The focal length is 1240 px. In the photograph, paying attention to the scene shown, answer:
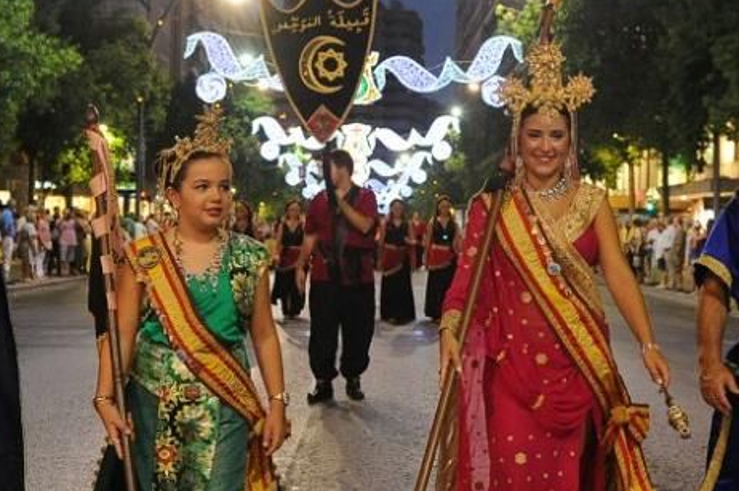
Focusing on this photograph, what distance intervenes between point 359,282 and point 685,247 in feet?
73.7

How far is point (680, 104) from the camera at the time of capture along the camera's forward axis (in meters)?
30.6

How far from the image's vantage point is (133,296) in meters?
4.07

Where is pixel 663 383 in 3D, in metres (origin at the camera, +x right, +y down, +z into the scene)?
(1.03, 0.48, 4.32)

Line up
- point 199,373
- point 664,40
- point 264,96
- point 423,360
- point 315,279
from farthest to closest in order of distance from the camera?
1. point 264,96
2. point 664,40
3. point 423,360
4. point 315,279
5. point 199,373

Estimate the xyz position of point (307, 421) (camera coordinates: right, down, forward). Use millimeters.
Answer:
(-447, 1279, 8954)

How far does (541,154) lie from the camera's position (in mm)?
4521

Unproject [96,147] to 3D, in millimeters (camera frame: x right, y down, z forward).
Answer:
(-898, -321, 4069)

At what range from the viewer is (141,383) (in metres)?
4.07

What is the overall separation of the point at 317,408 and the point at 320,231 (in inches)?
56.0

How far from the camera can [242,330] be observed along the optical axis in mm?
4184

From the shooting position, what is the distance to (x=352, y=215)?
9706 mm

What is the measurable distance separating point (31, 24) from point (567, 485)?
126 ft

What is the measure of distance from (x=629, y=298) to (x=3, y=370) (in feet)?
7.10

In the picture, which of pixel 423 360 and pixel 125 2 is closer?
pixel 423 360

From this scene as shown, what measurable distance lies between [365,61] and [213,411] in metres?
11.2

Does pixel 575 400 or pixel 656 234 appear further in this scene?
pixel 656 234

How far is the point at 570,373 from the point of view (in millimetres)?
4332

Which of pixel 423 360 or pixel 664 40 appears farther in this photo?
pixel 664 40

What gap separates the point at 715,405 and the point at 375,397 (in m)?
6.11

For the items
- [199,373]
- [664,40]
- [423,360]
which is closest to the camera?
[199,373]

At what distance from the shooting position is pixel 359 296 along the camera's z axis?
1005 centimetres

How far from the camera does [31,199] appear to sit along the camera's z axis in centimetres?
4738
